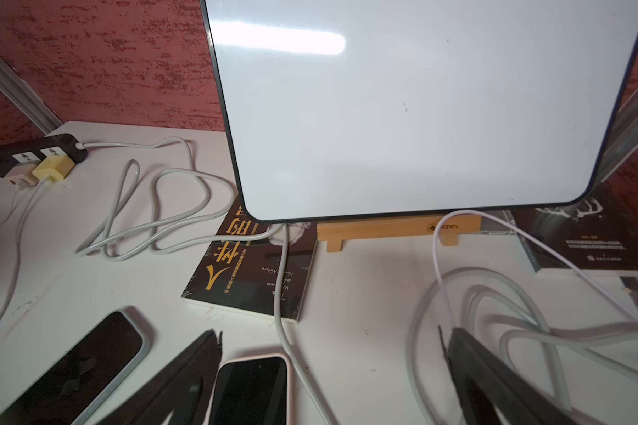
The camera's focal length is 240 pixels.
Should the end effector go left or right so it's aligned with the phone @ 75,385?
It's left for the phone @ 75,385.
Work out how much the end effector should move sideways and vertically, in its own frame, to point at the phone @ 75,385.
Shift 25.9 cm to the left and 17.1 cm down.
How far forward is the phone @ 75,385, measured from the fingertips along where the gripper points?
7.6 cm or so.
